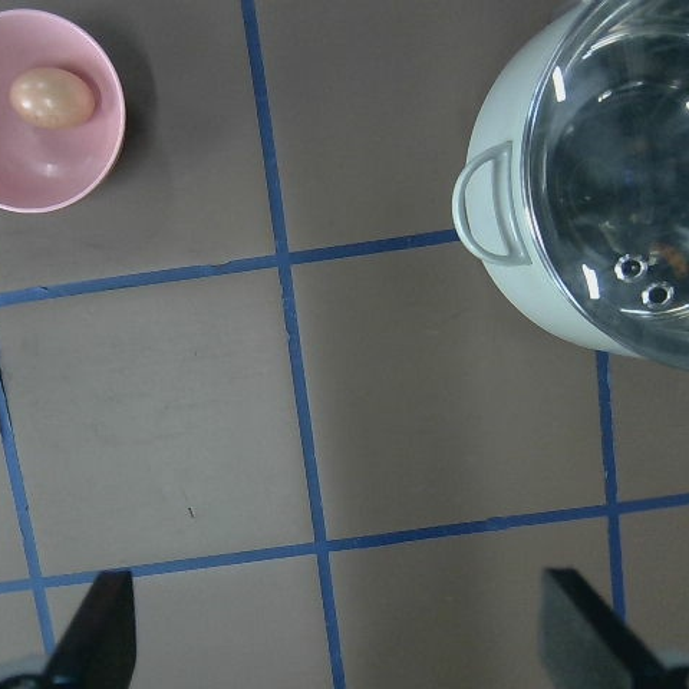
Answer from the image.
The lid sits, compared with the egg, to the right in the photo.
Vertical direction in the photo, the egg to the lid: down.
